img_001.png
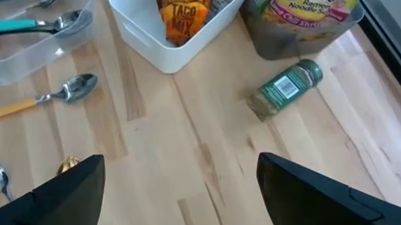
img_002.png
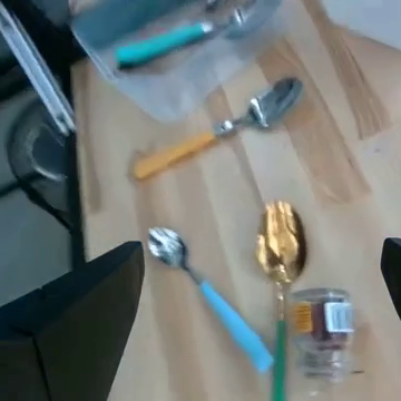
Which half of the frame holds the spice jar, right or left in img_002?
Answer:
right
